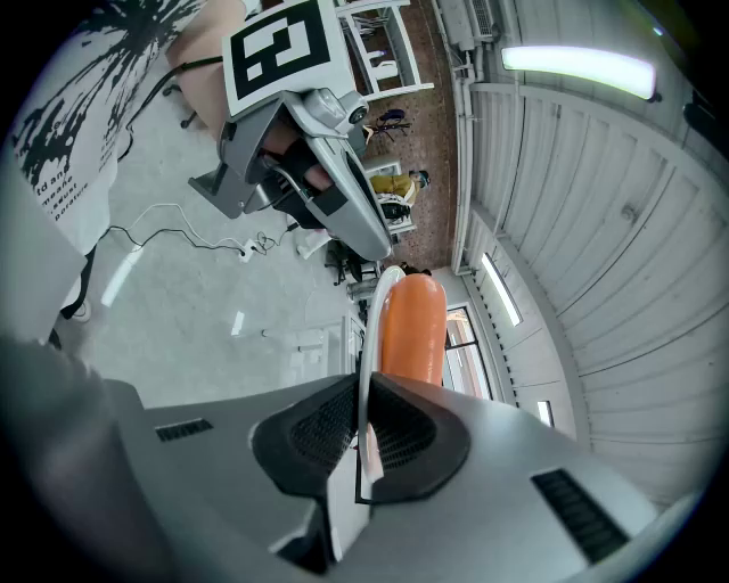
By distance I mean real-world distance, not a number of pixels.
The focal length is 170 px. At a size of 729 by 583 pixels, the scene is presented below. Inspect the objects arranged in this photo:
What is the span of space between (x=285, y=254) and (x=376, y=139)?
2.03 m

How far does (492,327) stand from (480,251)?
1.65m

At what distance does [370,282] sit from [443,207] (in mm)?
2054

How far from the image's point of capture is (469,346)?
11.391 feet

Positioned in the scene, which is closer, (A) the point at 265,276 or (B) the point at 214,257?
(B) the point at 214,257

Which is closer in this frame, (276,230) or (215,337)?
(215,337)

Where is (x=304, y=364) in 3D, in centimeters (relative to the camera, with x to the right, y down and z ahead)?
(-66.1, 81.6, 169.0)

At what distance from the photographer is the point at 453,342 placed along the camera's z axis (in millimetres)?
3692

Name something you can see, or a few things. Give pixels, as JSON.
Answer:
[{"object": "carrot", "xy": [410, 325]}]

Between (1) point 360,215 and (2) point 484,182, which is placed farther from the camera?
(2) point 484,182

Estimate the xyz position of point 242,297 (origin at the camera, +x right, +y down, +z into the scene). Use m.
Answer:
(-0.947, 0.069, 1.140)

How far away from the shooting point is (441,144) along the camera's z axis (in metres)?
2.00

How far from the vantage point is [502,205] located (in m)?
1.76

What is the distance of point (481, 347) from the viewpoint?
3289 mm

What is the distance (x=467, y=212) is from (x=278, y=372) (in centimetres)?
353.3

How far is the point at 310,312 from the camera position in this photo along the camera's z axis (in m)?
2.04

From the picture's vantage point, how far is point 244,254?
1.21m

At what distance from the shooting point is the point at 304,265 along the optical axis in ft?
7.03
